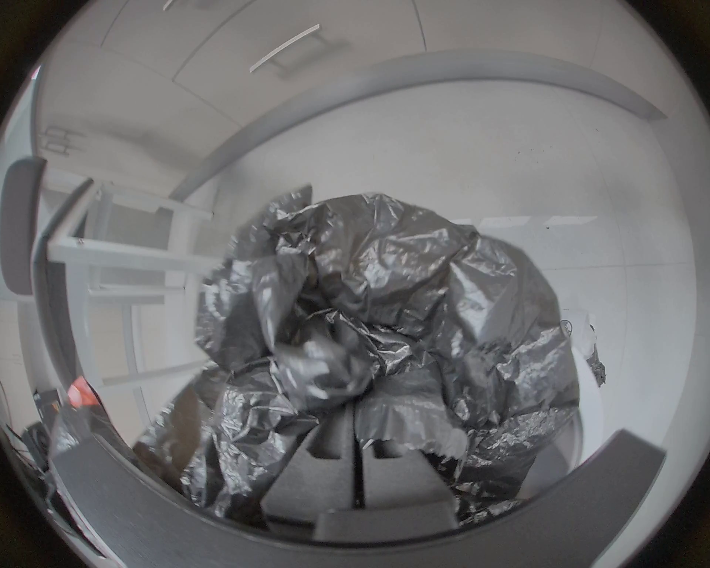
Input: What depth would a depth sensor at the camera report for the spot at pixel [202, 166]? Use a full sentence.
Output: Measured from the camera, the spot at pixel [202, 166] is 48.9 centimetres away.
Input: Which is farther from the spot the photo was taken from, the spot at pixel [523, 229] or the spot at pixel [236, 124]? Use a full sentence.
Output: Ranking the spot at pixel [523, 229] and the spot at pixel [236, 124] by depth, the farther comes out as the spot at pixel [236, 124].
Input: Could you figure out which of the spot at pixel [525, 222] and the spot at pixel [437, 131] is farther away? Use a full sentence.
Output: Of the spot at pixel [525, 222] and the spot at pixel [437, 131], the more distant from the viewpoint is the spot at pixel [437, 131].
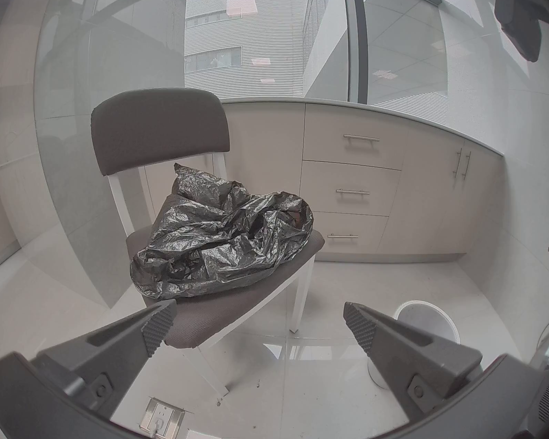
Input: What depth would a depth sensor at the camera report for the spot at pixel [222, 377]? Use a full sentence.
Output: Measured from the camera, the spot at pixel [222, 377] is 44.3 centimetres away.
Input: Which is farther from the spot the photo was taken from, the spot at pixel [119, 149] or the spot at pixel [302, 183]? Use a full sentence.
Output: Ranking the spot at pixel [119, 149] and the spot at pixel [302, 183] by depth, the farther comes out as the spot at pixel [302, 183].
Input: Could you figure out which of the spot at pixel [193, 134] and the spot at pixel [288, 104] is farther away? Use a full sentence.
Output: Of the spot at pixel [193, 134] and the spot at pixel [288, 104], the more distant from the viewpoint is the spot at pixel [288, 104].
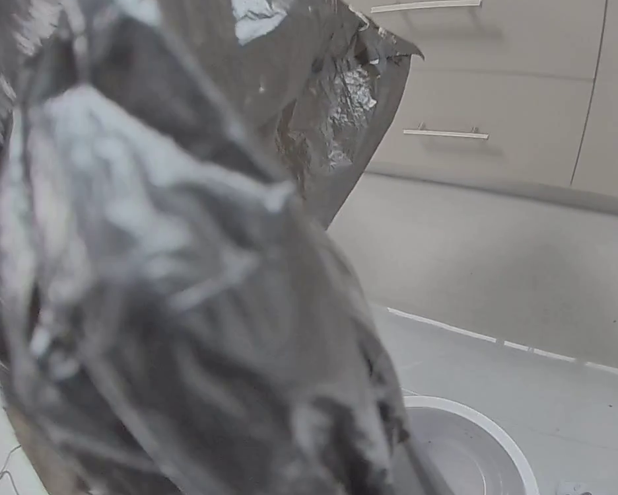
Input: What depth would a depth sensor at the camera report for the spot at pixel [608, 482]? Use a full sentence.
Output: Measured from the camera, the spot at pixel [608, 482] is 33.3 centimetres away.
Input: Which is farther from the spot the photo was taken from, the spot at pixel [608, 401] or the spot at pixel [617, 55]? Use a full sentence.
Output: Ranking the spot at pixel [608, 401] and the spot at pixel [617, 55] by depth, the farther comes out as the spot at pixel [608, 401].
Input: Could you figure out which of the spot at pixel [604, 50] and the spot at pixel [549, 297] is farther away? Use a full sentence.
Output: Of the spot at pixel [604, 50] and the spot at pixel [549, 297], the more distant from the viewpoint is the spot at pixel [549, 297].
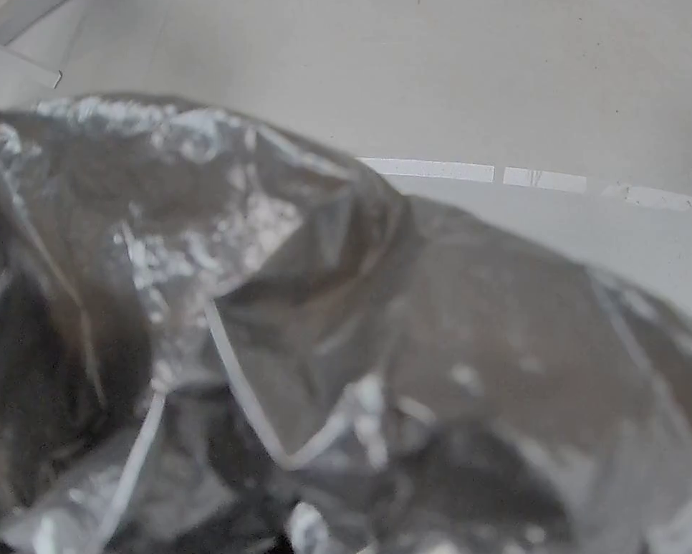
Input: What depth would a depth sensor at the camera report for the spot at pixel [231, 39]? Use a full sentence.
Output: Measured from the camera, the spot at pixel [231, 39] is 34.8 centimetres away.
Input: Which is farther from the spot the photo was taken from, the spot at pixel [620, 183] or the spot at pixel [243, 21]? Use a full sentence.
Output: Ranking the spot at pixel [620, 183] and the spot at pixel [243, 21] by depth, the farther comes out as the spot at pixel [243, 21].
